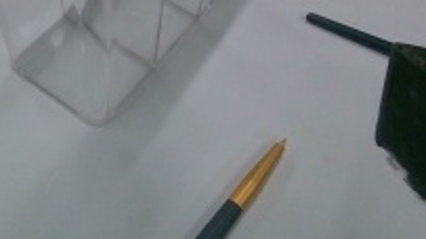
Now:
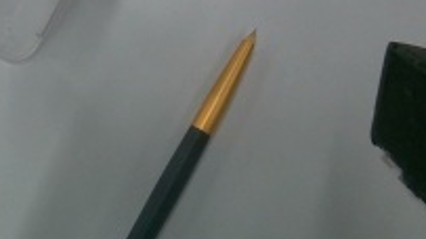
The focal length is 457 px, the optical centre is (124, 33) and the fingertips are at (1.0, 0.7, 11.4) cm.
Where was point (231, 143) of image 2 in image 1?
[259, 222]
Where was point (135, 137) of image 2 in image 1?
[179, 201]
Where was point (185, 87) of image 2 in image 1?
[224, 170]
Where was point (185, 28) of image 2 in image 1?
[229, 127]
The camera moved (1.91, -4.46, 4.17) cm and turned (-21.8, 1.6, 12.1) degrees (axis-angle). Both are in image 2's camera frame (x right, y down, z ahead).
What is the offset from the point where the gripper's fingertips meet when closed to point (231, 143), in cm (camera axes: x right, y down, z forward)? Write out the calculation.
In image 1: (259, 222)
Lens distortion: small
Without the rotation = (259, 222) rotated by (21.8, -1.6, -12.1) degrees = (253, 11)
Disparity in y = 11 − 143 = -132 px
Pixels from centre = 11 − 33 = -22 px
Depth = (focal length × move down − pixels from centre × move ahead) ÷ disparity = (457 × (-4.46) − (-22) × 4.17) ÷ (-132) = (-2038.22 − (-91.74)) ÷ (-132) = -1946.48 ÷ (-132) = 14.7 cm
Right of the camera = (x − centre x) × depth ÷ focal length = (231 − 124) × 14.7 ÷ 457 = 3.4 cm
Down from the camera = (y − centre y) × depth ÷ focal length = (143 − 33) × 14.7 ÷ 457 = 3.5 cm
Offset = (right, down, depth) − fingertips = (3.4, 3.5, 14.7) − (1.0, 0.7, 11.4) = (2.4, 2.8, 3.3) cm
Between the fingers? no
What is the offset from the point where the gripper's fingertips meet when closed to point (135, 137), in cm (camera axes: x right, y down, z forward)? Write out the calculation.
In image 1: (179, 201)
Lens distortion: small
Without the rotation = (179, 201) rotated by (21.8, -1.6, -12.1) degrees = (177, 8)
Disparity in y = 8 − 137 = -129 px
Pixels from centre = 8 − 33 = -25 px
Depth = (focal length × move down − pixels from centre × move ahead) ÷ disparity = (457 × (-4.46) − (-25) × 4.17) ÷ (-129) = (-2038.22 − (-104.25)) ÷ (-129) = -1933.97 ÷ (-129) = 15.0 cm
Right of the camera = (x − centre x) × depth ÷ focal length = (135 − 124) × 15.0 ÷ 457 = 0.4 cm
Down from the camera = (y − centre y) × depth ÷ focal length = (137 − 33) × 15.0 ÷ 457 = 3.4 cm
Offset = (right, down, depth) − fingertips = (0.4, 3.4, 15.0) − (1.0, 0.7, 11.4) = (-0.6, 2.7, 3.6) cm
Between the fingers? no
